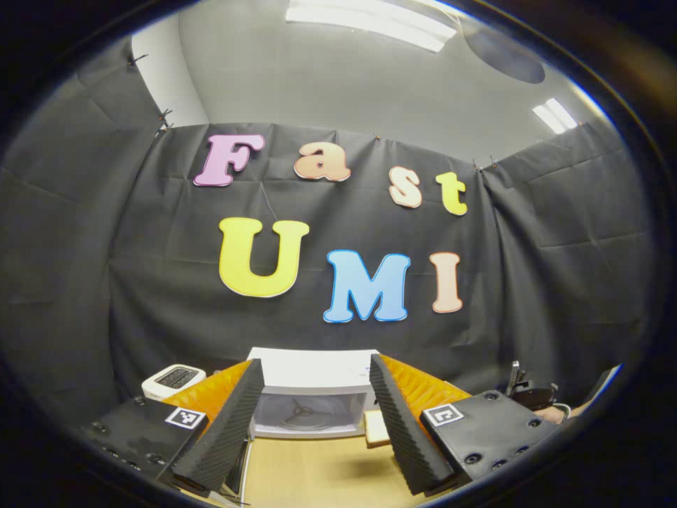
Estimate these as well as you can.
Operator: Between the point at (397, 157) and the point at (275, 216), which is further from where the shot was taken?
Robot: the point at (397, 157)
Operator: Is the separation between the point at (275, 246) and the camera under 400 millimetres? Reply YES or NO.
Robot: NO
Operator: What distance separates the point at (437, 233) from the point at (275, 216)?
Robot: 784 millimetres
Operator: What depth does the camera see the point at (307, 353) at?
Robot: 647 millimetres
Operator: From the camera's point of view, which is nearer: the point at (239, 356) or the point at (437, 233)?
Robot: the point at (239, 356)
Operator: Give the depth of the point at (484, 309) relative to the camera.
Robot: 970 millimetres
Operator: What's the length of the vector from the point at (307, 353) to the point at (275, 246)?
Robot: 474 millimetres
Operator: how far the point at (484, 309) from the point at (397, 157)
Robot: 1048 millimetres
